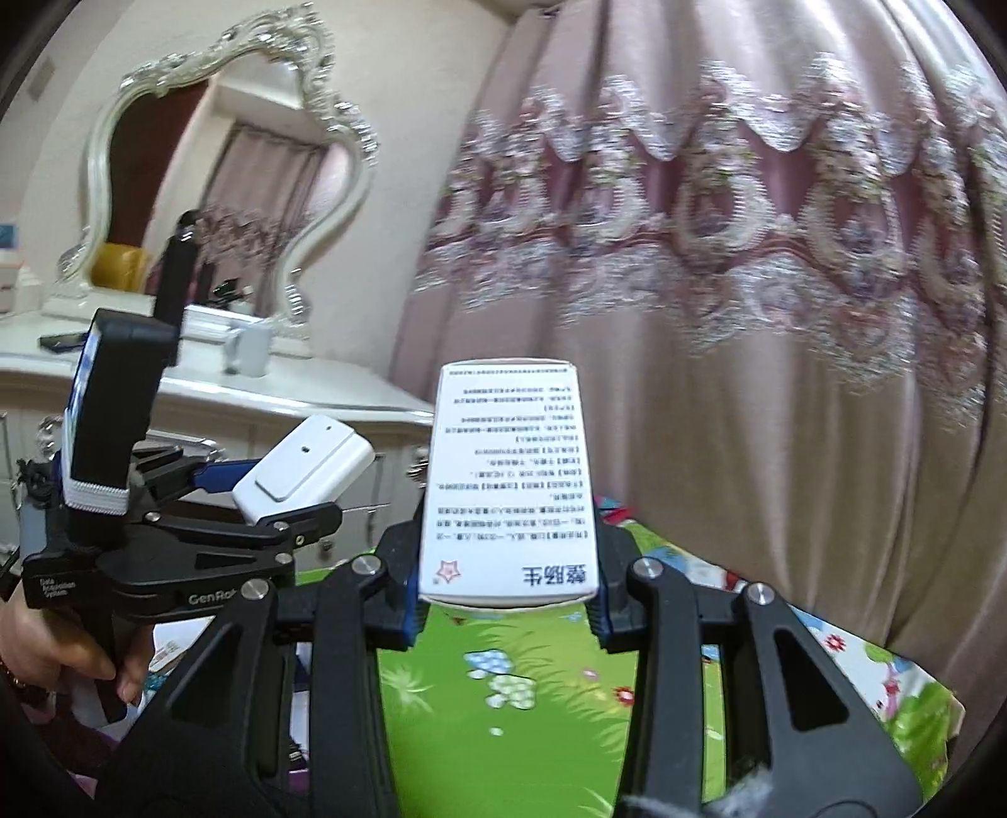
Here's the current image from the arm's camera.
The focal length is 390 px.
<question>What's the grasp width for the small box near x=508, y=515?
(1) 7.5 cm
(2) 3.9 cm
(3) 2.0 cm</question>
<answer>2</answer>
<question>how far away is the small box near x=508, y=515 from the cartoon-print bench cloth near x=508, y=714
(1) 75.4 cm
(2) 35.8 cm</question>
<answer>2</answer>
<question>Nearer to camera: the cartoon-print bench cloth near x=508, y=714, or the small box near x=508, y=515?
(1) the cartoon-print bench cloth
(2) the small box</question>
<answer>2</answer>
